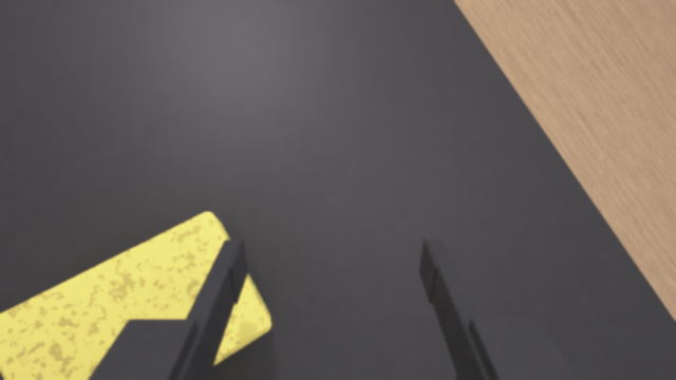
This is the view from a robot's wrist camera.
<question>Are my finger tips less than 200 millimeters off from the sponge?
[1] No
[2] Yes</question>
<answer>2</answer>
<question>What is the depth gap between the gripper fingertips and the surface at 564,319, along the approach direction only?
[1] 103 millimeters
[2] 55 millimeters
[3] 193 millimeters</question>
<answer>2</answer>
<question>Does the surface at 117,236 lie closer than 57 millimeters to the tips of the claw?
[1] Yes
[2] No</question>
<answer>2</answer>
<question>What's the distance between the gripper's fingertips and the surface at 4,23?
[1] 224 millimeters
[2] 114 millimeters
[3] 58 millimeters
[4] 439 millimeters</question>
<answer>1</answer>
